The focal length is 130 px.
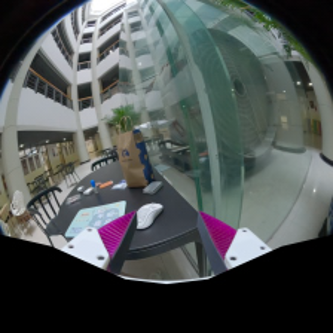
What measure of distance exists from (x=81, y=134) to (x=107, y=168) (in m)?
6.994

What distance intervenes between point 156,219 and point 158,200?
0.402 ft

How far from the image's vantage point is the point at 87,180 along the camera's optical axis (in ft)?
3.376

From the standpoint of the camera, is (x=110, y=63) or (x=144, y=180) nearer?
(x=144, y=180)

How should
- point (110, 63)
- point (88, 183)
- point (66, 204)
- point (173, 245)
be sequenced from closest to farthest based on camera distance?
point (173, 245), point (66, 204), point (88, 183), point (110, 63)

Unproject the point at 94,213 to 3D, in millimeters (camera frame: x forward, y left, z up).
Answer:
(482, 319, -208)

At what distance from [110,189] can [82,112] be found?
323.14 inches

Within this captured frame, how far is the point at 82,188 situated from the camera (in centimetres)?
77.8

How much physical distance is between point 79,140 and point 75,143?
378 millimetres

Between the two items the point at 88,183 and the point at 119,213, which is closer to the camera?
the point at 119,213

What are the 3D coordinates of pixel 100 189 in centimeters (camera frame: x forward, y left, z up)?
(75.2, 42.7, -15.1)

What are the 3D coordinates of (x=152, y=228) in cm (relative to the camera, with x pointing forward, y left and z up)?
(35.8, 4.3, -18.6)

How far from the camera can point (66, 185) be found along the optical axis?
4.107 meters

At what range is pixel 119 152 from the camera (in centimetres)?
64.3

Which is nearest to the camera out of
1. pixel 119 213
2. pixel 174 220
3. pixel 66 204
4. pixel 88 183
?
pixel 174 220

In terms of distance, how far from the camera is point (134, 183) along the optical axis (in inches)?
26.63

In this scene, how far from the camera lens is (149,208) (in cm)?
41.5

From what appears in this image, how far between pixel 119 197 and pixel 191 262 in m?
1.070

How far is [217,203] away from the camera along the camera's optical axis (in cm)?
33.5

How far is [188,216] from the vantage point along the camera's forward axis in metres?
0.379

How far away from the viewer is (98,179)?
98.3 cm

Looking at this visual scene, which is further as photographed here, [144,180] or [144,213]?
[144,180]

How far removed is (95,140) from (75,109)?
2640 mm
